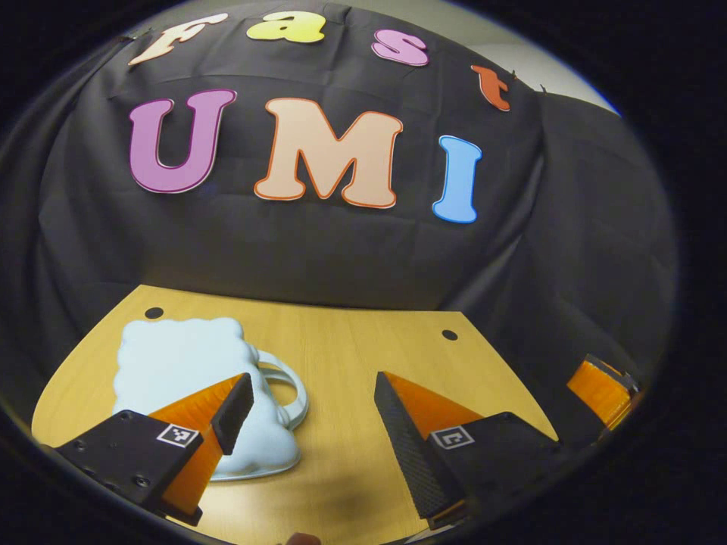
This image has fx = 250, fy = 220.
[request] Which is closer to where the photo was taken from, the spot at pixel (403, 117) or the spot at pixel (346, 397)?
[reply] The spot at pixel (346, 397).
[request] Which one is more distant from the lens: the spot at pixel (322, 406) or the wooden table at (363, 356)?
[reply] The wooden table at (363, 356).
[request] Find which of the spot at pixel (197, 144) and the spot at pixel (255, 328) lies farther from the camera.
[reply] The spot at pixel (255, 328).
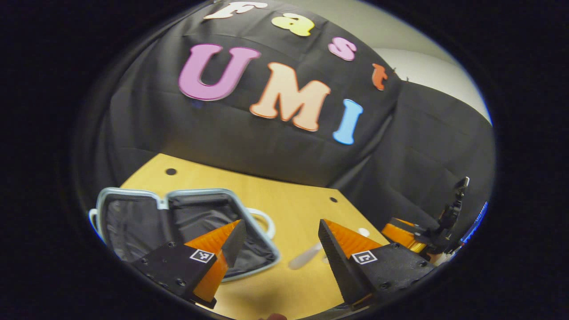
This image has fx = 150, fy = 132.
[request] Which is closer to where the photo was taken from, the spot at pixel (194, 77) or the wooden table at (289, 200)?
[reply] The spot at pixel (194, 77).
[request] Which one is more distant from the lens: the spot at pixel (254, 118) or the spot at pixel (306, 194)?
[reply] The spot at pixel (306, 194).
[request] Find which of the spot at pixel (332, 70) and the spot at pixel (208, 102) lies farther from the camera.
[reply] The spot at pixel (332, 70).
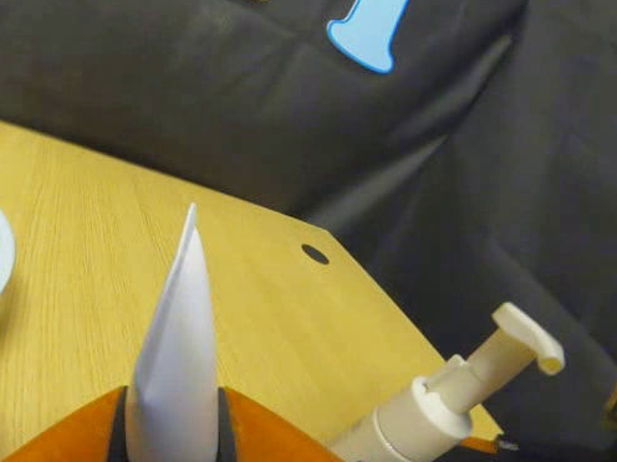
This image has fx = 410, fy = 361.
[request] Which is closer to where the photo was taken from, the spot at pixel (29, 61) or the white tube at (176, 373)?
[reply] The white tube at (176, 373).
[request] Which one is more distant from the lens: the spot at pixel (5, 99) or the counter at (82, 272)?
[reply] The spot at pixel (5, 99).
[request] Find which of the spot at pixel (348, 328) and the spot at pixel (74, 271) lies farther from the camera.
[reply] The spot at pixel (348, 328).
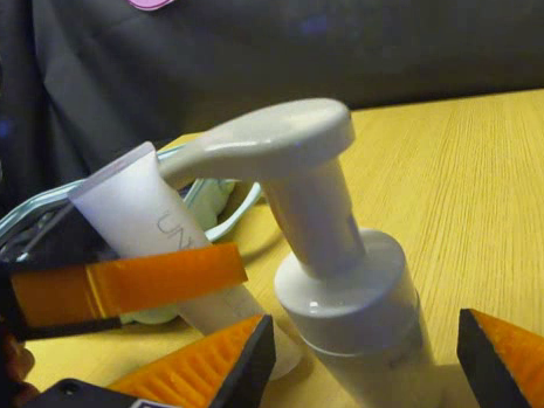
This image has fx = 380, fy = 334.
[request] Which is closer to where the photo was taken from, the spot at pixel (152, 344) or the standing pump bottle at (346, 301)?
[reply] The standing pump bottle at (346, 301).
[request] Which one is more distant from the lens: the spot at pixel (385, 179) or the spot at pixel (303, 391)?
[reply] The spot at pixel (385, 179).
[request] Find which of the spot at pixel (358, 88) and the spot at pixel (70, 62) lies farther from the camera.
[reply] The spot at pixel (70, 62).
